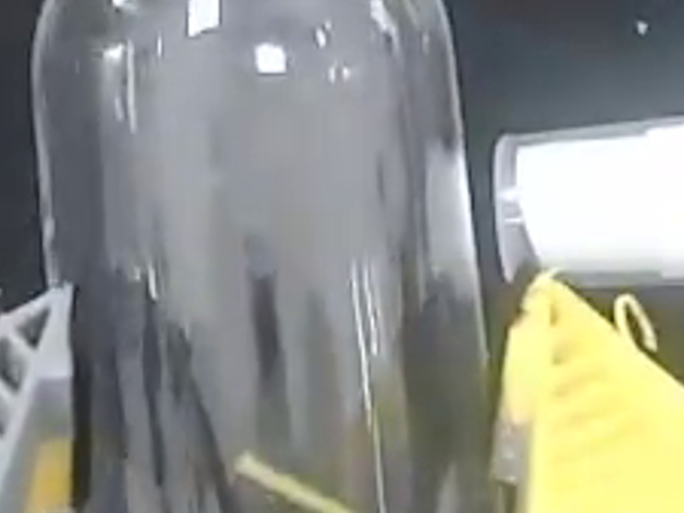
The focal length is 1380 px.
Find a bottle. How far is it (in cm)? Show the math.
Location: (250, 129)
Edge pixels: (78, 324), (478, 296)
Span in the image = sqrt((478 - 78)^2 + (324 - 296)^2) = 401 px
Actual span ≈ 3.7 cm
Distance from the camera = focal length * actual span / span in the image = 1380 * 3.7 / 401 = 12.7 cm
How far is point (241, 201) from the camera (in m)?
0.119
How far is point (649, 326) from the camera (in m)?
0.162
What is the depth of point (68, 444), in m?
0.118
